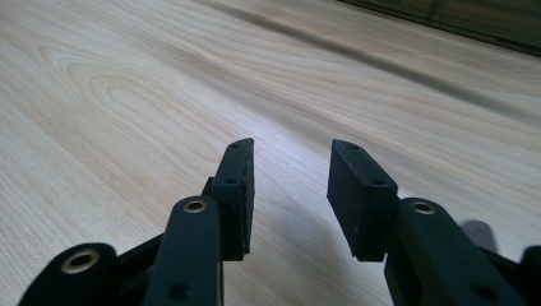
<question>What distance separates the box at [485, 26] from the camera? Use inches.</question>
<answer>6.8</answer>
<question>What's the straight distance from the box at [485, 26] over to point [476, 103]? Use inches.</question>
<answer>2.4</answer>
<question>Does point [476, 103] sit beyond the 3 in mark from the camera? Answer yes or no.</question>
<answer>Yes.</answer>
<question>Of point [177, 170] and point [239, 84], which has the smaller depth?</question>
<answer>point [177, 170]</answer>
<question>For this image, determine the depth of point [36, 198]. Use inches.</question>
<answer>5.6</answer>
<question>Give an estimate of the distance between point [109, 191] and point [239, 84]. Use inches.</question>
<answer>3.8</answer>
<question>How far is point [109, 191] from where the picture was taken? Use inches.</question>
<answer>5.5</answer>
